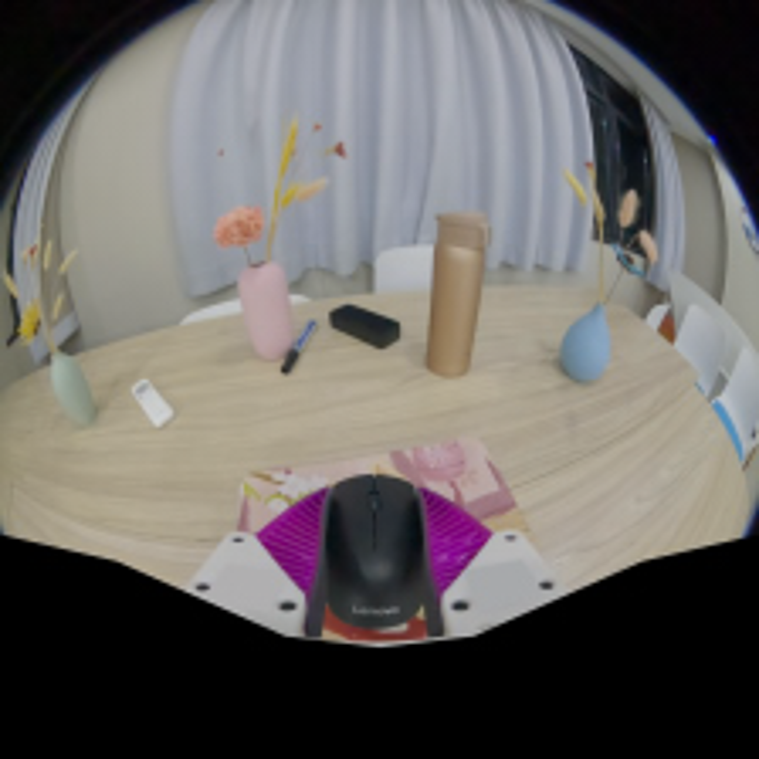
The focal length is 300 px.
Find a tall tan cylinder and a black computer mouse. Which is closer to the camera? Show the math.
Tall tan cylinder: at (455, 293), depth ~ 32.6 cm
Black computer mouse: at (374, 560), depth ~ 10.2 cm
Compare the depths: 10.2 < 32.6
Answer: black computer mouse
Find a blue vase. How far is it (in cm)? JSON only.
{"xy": [587, 343], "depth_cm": 34.1}
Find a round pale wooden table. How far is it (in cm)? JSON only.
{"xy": [238, 459], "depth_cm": 28.9}
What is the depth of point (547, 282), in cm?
124.4
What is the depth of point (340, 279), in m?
1.02
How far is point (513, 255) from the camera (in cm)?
106.0
